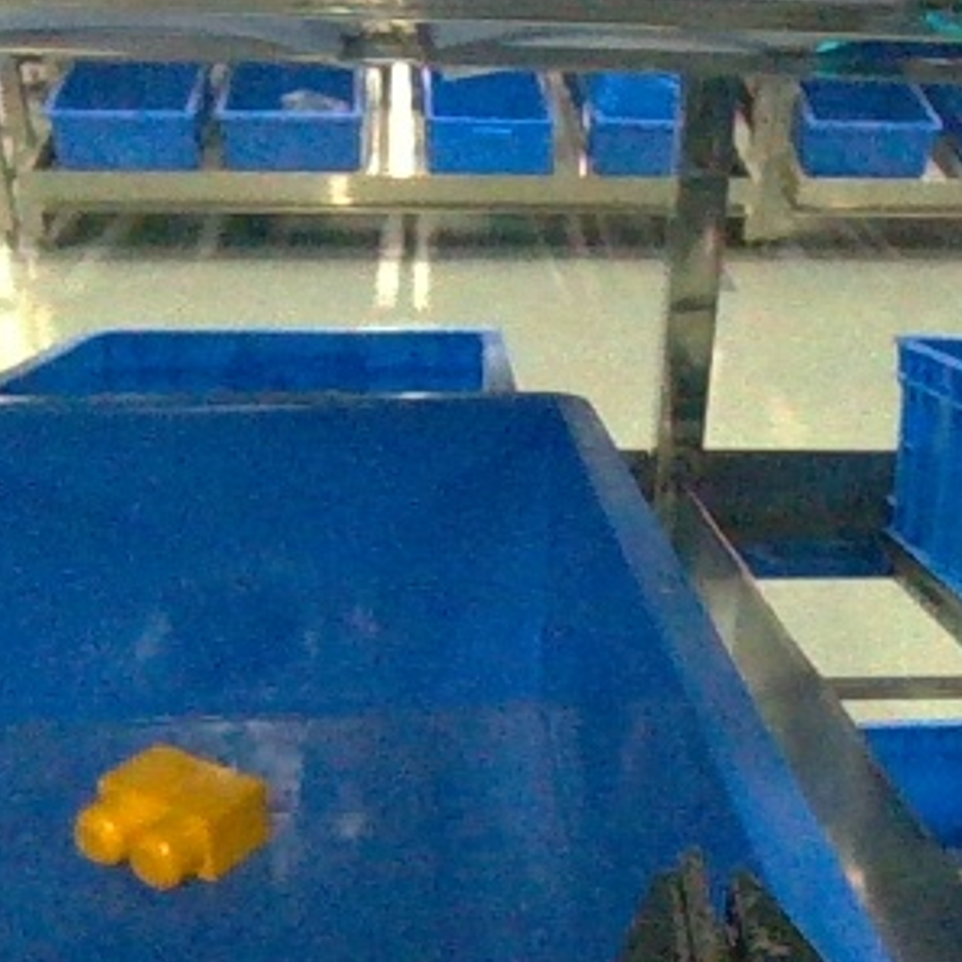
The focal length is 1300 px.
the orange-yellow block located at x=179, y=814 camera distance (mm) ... 541
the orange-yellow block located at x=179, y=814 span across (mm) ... 70
